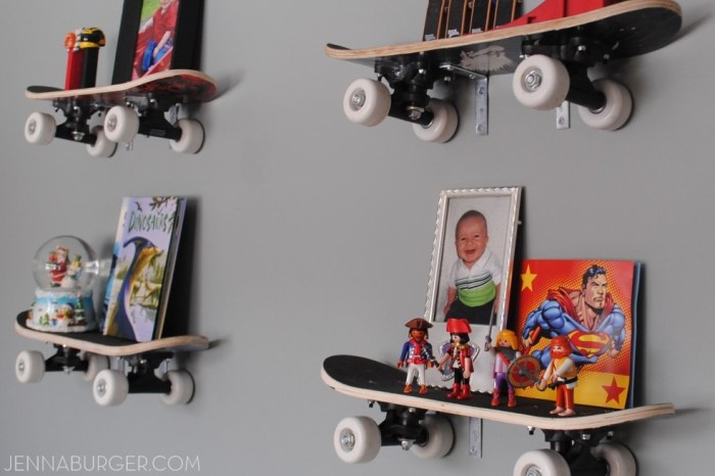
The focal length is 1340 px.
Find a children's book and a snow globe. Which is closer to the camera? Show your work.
Children's book: pixel (583, 323), depth ≈ 138.4 cm
Snow globe: pixel (63, 286), depth ≈ 194.9 cm
Compare the depths: 138.4 < 194.9
Closer to the camera: children's book
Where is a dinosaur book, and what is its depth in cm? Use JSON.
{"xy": [142, 267], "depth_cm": 187.8}
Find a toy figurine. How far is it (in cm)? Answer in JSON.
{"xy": [459, 358], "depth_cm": 141.1}
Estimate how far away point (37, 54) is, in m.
2.222
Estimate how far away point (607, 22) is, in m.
1.294
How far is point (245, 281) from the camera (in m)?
1.786
